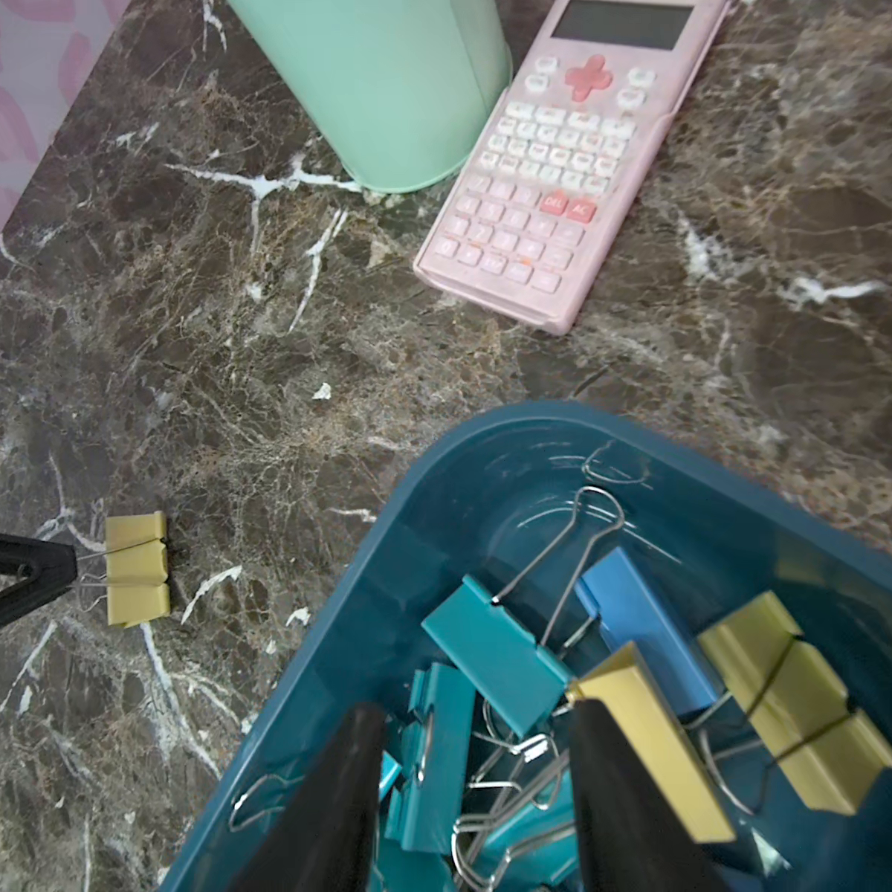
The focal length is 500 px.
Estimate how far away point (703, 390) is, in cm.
19.3
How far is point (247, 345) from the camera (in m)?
0.28
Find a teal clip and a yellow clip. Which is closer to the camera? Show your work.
Teal clip: at (426, 803), depth ≈ 16.3 cm
Yellow clip: at (832, 769), depth ≈ 14.0 cm
Comparison: 14.0 < 16.3
Answer: yellow clip
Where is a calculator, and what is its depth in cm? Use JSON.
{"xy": [550, 178], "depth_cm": 21.8}
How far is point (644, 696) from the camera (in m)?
0.15
